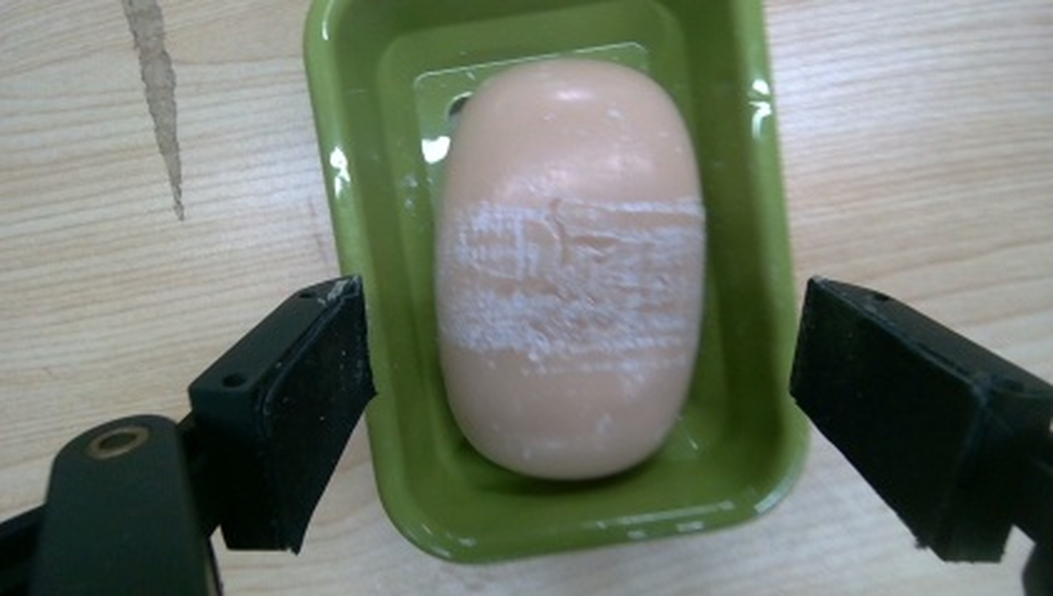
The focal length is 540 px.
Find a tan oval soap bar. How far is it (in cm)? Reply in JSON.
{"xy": [567, 252], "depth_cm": 10.5}
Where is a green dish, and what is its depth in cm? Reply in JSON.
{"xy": [403, 55], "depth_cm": 12.7}
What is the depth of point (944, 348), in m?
0.070
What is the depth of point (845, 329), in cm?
8.3
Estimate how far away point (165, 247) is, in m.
0.143
